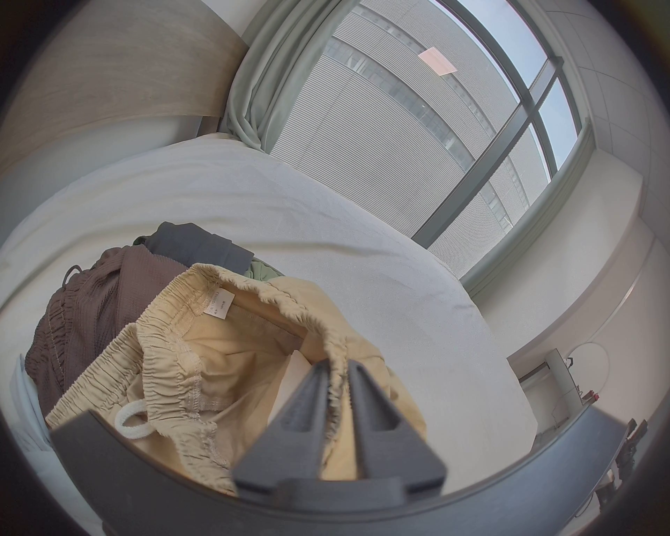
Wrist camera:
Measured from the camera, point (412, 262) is 829 mm away.
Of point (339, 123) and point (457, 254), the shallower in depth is point (339, 123).
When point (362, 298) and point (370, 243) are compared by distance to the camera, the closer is point (362, 298).
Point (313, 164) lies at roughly 1023 mm from the camera.
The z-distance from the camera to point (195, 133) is 593 mm.
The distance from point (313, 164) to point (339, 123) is 293 mm.
